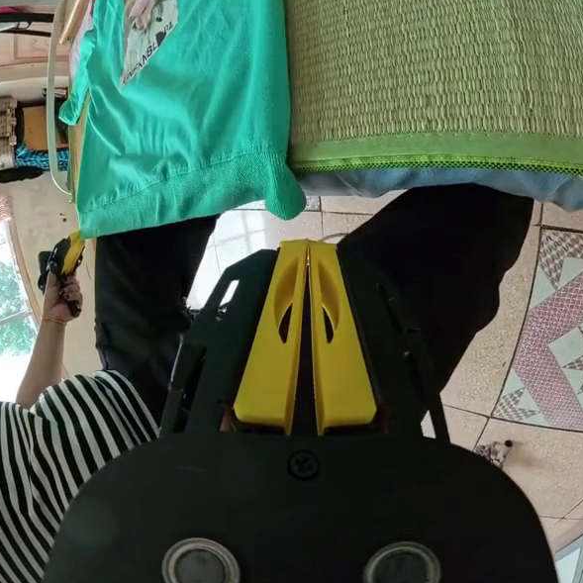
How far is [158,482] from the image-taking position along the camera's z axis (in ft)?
0.151

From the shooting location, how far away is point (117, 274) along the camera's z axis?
0.517 m

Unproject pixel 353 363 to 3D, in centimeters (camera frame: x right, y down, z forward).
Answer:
(1.7, 2.0, 7.4)

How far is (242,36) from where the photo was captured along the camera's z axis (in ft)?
0.675

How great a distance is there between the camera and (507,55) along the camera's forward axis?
96 millimetres

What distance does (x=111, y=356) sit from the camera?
1.509 feet

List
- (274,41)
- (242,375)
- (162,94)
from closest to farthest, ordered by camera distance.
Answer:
(242,375) → (274,41) → (162,94)

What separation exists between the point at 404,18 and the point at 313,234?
89.2 centimetres

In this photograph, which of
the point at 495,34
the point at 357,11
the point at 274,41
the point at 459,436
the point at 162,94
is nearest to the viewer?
the point at 495,34

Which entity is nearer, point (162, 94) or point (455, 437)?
point (162, 94)

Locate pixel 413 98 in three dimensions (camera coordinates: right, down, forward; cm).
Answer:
(8.2, -12.8, 14.7)

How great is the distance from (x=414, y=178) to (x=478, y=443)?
1.237m

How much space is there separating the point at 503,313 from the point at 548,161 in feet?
2.573

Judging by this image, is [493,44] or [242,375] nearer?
[242,375]

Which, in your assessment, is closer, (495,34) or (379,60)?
(495,34)

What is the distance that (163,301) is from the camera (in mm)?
538

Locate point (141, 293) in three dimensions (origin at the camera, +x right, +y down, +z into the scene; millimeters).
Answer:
(-300, 11, 514)

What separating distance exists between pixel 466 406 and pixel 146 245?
1.170 meters

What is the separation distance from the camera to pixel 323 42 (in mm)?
168

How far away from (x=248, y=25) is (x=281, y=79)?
0.094 m

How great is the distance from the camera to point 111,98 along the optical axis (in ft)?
1.427

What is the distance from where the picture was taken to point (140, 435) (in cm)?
33.2

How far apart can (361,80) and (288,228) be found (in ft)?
3.081
